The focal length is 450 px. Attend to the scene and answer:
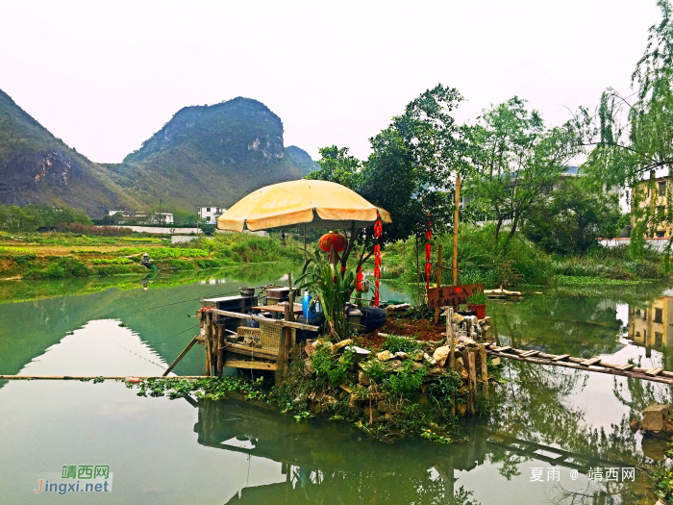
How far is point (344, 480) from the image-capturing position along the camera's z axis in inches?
199

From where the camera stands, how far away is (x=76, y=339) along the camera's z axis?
1184 centimetres

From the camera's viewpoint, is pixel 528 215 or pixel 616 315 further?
pixel 528 215

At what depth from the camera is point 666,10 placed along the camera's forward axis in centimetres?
1013

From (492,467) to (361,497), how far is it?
1695mm

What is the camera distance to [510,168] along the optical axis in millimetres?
24359

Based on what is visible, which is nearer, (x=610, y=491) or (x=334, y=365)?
(x=610, y=491)

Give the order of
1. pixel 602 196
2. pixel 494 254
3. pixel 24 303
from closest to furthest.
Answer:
pixel 602 196
pixel 24 303
pixel 494 254

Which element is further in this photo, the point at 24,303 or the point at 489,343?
the point at 24,303

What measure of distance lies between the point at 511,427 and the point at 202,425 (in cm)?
434

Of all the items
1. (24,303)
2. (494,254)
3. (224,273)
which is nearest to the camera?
(24,303)

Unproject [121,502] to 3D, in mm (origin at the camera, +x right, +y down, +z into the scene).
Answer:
(-2199, 2559, 4645)

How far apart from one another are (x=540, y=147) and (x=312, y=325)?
21149mm

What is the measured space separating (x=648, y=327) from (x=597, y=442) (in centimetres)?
904

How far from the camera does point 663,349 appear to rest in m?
10.6

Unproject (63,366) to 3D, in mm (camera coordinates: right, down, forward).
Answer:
(-5627, 2362, 9367)

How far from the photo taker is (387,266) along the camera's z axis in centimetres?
3008

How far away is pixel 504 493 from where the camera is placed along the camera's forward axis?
4.85 metres

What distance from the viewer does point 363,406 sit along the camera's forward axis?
6.02 metres

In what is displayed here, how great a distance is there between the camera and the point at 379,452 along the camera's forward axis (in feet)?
17.9

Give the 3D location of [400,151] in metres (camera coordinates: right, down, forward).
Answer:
(1.21, -1.91, 8.58)

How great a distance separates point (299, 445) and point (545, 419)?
11.8 ft

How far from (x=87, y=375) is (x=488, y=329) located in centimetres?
746
